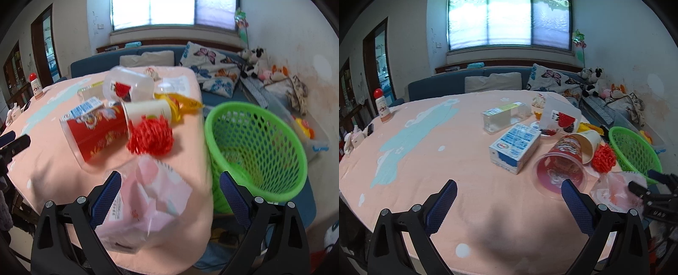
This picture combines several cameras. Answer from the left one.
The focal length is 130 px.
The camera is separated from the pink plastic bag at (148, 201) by 103 mm.
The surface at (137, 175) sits 133 mm from the camera.
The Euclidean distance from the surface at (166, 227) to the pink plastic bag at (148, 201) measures 29 mm.
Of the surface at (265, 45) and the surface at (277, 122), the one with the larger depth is the surface at (265, 45).
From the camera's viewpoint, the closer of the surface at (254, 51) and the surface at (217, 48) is the surface at (254, 51).
